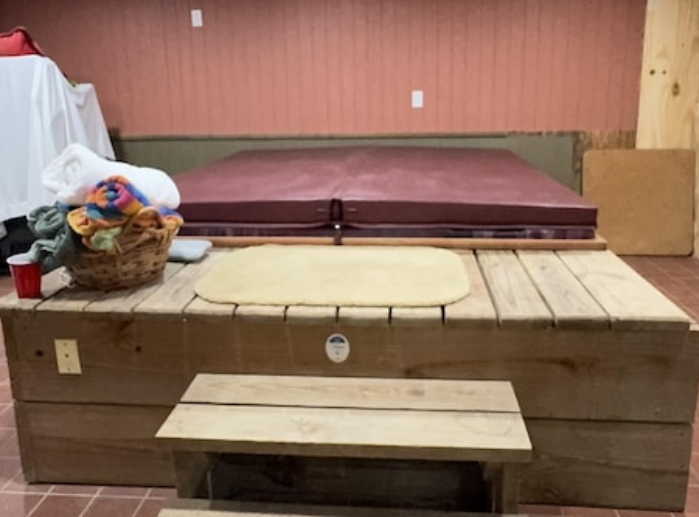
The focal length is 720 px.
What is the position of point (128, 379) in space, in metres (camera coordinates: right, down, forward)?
(-0.61, 0.33, 1.95)

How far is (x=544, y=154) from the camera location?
4779 millimetres

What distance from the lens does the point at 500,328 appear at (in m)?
1.81

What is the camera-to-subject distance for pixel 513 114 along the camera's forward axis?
474 cm

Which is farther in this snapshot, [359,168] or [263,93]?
[263,93]

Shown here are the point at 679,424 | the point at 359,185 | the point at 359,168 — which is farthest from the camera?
the point at 359,168

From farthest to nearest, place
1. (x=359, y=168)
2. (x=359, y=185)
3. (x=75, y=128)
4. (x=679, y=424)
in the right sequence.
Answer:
(x=75, y=128)
(x=359, y=168)
(x=359, y=185)
(x=679, y=424)

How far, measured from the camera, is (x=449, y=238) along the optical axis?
101 inches

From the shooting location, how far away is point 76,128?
433cm

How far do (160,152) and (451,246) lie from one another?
3046 mm

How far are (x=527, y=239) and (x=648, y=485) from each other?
0.95 metres

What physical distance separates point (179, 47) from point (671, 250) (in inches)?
138

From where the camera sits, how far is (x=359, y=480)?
6.41 ft

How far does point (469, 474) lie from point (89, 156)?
53.3 inches

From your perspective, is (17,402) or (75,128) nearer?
(17,402)

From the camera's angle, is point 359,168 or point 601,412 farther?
point 359,168

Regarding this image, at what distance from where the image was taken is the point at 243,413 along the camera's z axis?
1.59 metres

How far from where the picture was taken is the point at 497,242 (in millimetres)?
2528

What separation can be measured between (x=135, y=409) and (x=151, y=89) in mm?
3424

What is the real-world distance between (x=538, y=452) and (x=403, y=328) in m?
0.49

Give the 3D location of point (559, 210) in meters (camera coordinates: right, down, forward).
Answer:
(0.73, -0.17, 2.53)

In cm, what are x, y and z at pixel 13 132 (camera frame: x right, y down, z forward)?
(-191, -71, 412)

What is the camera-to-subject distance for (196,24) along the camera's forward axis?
4831mm
